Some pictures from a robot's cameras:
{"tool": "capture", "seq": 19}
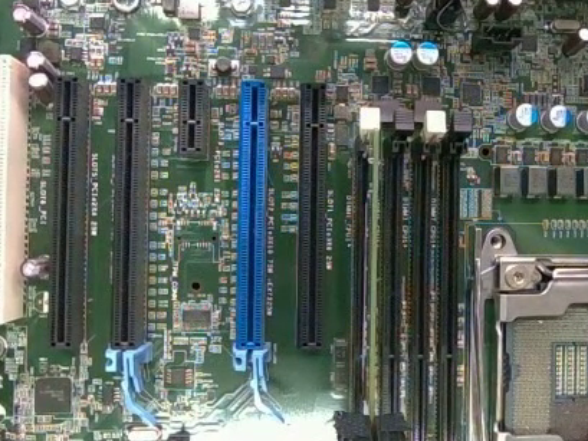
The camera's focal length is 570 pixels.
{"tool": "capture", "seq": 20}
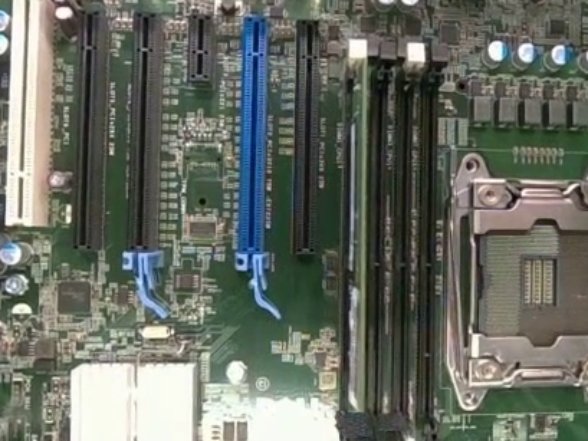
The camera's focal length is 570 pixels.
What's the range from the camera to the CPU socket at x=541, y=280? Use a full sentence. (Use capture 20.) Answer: As far as I can tell, the CPU socket at x=541, y=280 is 0.223m from the camera.
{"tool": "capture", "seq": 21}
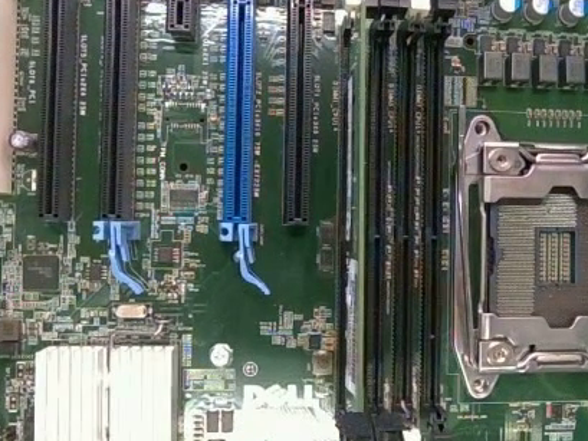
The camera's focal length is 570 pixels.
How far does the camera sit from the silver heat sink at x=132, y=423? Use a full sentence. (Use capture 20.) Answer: The silver heat sink at x=132, y=423 lies at roughly 0.215m from the camera.
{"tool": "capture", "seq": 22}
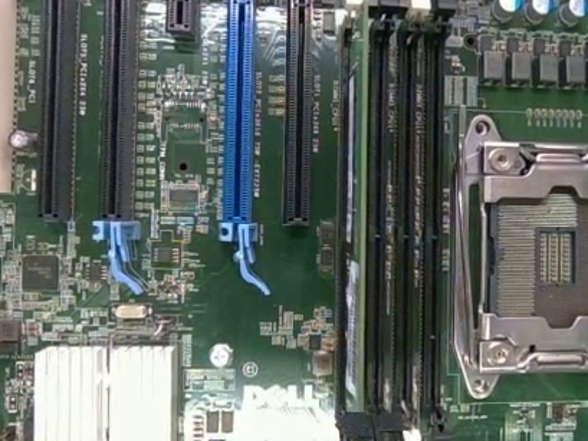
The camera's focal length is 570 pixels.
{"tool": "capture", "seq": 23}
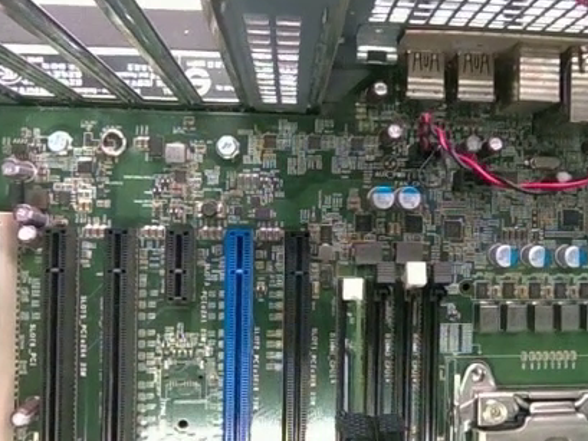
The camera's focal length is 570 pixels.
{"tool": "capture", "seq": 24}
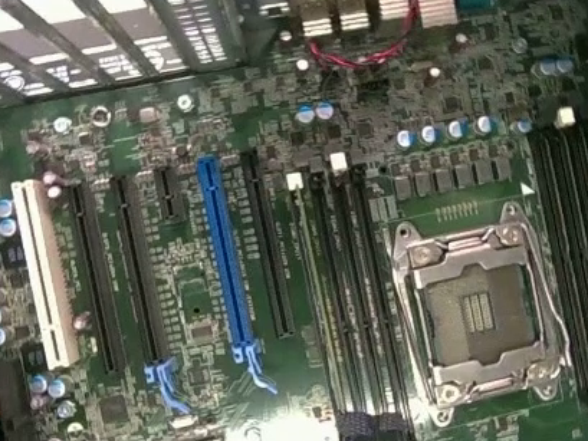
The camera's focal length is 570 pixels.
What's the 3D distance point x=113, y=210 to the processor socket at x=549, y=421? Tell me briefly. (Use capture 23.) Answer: Point x=113, y=210 and the processor socket at x=549, y=421 are 0.177m apart.
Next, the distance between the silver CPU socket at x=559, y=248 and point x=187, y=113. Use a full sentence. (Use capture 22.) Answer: The actual distance between the silver CPU socket at x=559, y=248 and point x=187, y=113 is close to 0.144m.
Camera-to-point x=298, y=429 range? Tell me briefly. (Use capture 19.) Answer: The depth of point x=298, y=429 is 0.199m.
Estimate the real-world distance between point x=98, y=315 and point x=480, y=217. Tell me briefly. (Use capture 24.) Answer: The distance of point x=98, y=315 from point x=480, y=217 is about 0.191m.
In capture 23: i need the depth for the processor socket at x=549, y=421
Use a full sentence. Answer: The processor socket at x=549, y=421 appears at a camera distance of 0.201m.
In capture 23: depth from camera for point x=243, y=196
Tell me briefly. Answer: Point x=243, y=196 lies at roughly 0.208m from the camera.
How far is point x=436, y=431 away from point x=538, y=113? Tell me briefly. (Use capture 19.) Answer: Measured in 3D, the distance from point x=436, y=431 to point x=538, y=113 is 0.122m.
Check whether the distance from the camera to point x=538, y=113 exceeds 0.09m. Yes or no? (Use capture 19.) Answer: yes
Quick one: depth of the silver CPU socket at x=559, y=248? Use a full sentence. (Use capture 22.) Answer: The z-distance from the camera to the silver CPU socket at x=559, y=248 is 0.201m.
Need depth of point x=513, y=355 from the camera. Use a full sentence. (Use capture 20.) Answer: From where the picture was taken, point x=513, y=355 is about 0.220m away.
